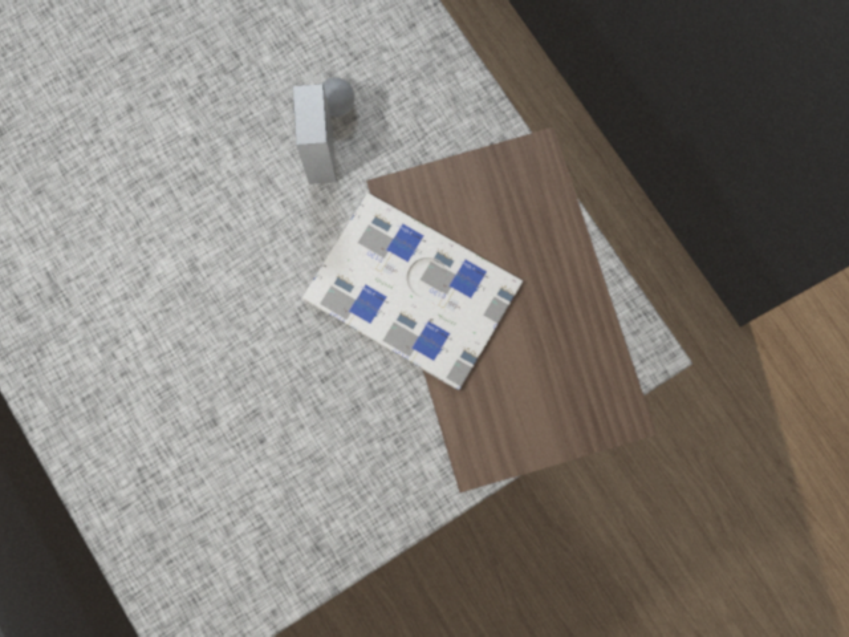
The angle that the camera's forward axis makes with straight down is 10°.
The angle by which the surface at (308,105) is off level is 0°.
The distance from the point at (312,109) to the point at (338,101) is 0.103 m.
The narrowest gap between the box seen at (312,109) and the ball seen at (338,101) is 0.009 m.
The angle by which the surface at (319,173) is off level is 90°.
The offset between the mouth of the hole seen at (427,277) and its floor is 0.006 m.
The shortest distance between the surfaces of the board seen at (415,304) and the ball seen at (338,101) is 0.093 m.
